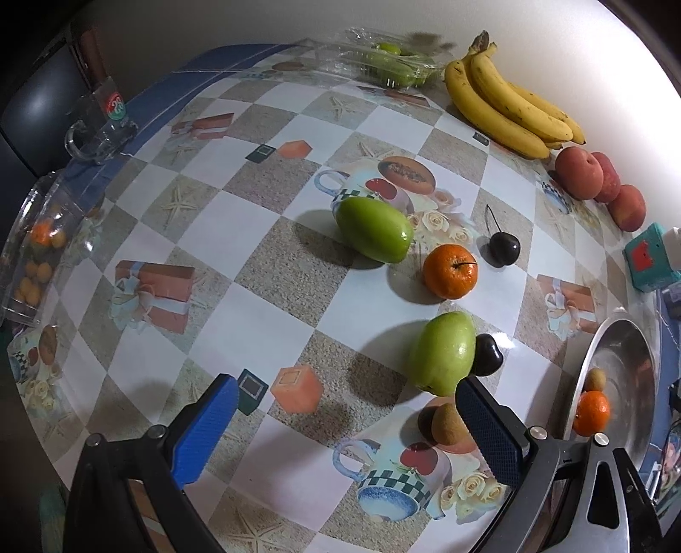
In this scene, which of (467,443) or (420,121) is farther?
(420,121)

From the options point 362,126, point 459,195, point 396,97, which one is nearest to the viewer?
point 459,195

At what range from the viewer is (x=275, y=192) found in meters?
0.20

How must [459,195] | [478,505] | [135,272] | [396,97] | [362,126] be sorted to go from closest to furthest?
[478,505] < [135,272] < [459,195] < [362,126] < [396,97]

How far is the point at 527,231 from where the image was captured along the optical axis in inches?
7.80

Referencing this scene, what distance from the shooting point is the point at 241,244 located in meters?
0.18

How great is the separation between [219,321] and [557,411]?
0.900 feet

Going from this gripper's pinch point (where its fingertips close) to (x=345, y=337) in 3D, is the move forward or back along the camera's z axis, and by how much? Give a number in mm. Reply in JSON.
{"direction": "forward", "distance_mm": 32}

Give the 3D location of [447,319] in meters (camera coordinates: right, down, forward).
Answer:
(0.058, 0.011, 0.139)

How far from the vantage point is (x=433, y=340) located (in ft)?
0.43

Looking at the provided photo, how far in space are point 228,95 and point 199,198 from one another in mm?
185

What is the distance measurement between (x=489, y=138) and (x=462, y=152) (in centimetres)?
7.0

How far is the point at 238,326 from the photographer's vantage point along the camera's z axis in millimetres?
160

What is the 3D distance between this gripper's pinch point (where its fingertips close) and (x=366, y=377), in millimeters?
32

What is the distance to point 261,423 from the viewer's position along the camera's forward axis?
142 millimetres

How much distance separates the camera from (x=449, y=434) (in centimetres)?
12.8

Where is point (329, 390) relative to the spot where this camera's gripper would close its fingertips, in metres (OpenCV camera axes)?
(-0.009, 0.021, 0.021)

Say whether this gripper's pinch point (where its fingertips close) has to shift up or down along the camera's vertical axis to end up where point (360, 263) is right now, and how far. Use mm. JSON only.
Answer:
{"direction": "up", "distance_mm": 59}

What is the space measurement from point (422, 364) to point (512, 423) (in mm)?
63

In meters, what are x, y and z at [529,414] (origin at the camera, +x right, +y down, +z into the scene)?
(0.142, 0.089, 0.150)

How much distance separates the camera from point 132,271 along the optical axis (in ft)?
0.55

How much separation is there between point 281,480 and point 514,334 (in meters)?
0.19

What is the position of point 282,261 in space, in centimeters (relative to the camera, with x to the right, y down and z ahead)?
(-4.3, -2.7, 17.6)

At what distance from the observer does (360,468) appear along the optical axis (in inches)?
5.38

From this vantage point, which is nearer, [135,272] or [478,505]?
[478,505]

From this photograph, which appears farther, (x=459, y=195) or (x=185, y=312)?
(x=459, y=195)

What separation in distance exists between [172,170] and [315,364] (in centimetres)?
23.9
